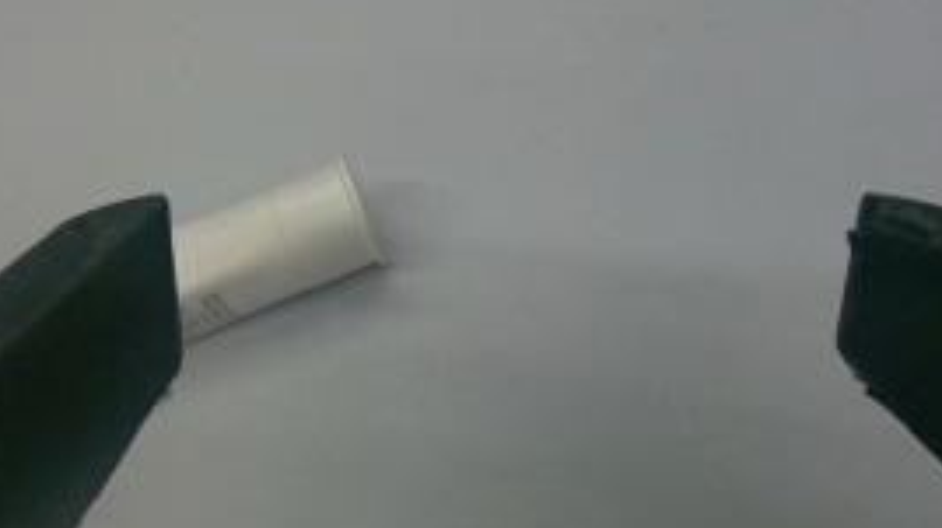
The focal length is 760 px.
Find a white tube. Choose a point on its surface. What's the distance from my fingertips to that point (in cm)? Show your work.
Where the fingertips would meet: at (496, 225), depth ≈ 11.2 cm
White tube: at (292, 239), depth ≈ 16.3 cm
Ahead = object depth - fingertip depth = 16.3 - 11.2 = 5.1 cm
Right of the fingertips ≈ -4.0 cm
Down from the fingertips ≈ 0.6 cm
Distance = √(ahead² + right² + down²) = √(5.1² + (-4.0)² + 0.6²) = 6.5 cm
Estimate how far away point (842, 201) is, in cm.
17.4
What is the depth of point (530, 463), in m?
0.149
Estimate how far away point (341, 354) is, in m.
0.169
